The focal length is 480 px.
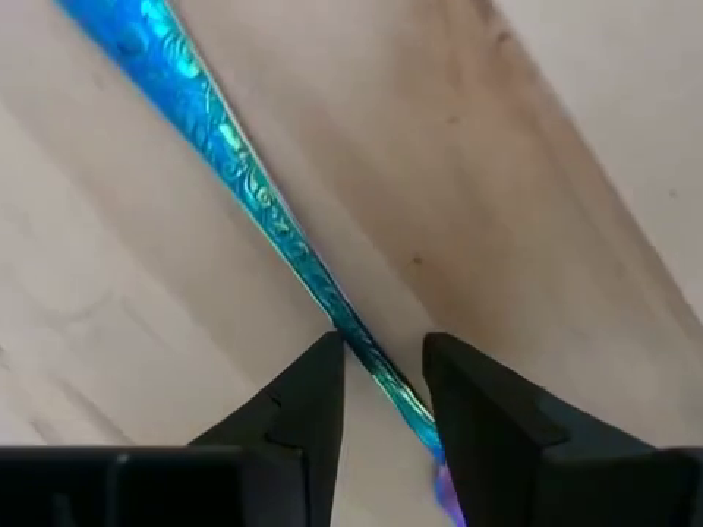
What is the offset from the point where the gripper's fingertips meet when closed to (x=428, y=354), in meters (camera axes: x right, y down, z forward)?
(0.006, 0.000, -0.011)

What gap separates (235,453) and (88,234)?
0.08 metres

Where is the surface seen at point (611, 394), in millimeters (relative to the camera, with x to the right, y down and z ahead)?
(52, 26, 95)

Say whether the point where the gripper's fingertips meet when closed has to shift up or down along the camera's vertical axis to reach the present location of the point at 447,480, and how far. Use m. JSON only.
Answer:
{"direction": "down", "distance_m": 0.029}

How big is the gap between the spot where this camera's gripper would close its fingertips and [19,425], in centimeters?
9.1

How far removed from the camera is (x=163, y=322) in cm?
10.1

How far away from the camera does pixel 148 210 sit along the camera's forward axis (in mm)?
94

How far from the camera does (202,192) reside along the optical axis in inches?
3.62

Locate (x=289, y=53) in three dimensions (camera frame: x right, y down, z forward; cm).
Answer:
(-1.1, -3.7, 8.3)

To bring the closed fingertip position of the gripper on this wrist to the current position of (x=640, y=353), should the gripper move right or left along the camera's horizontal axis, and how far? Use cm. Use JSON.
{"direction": "right", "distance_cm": 4.7}

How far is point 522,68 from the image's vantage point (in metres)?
0.08

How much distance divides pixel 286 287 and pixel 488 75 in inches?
2.12

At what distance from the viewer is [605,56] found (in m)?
0.08

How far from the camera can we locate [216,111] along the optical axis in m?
0.09

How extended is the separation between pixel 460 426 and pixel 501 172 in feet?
0.15

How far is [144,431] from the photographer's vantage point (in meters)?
0.11

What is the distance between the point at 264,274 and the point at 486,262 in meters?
0.04

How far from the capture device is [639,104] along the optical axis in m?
0.08

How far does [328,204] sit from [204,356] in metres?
0.04

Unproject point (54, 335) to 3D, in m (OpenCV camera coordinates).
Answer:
(-0.066, 0.016, 0.104)

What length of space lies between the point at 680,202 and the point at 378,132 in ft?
0.18

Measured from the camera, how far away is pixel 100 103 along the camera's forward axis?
8.9cm
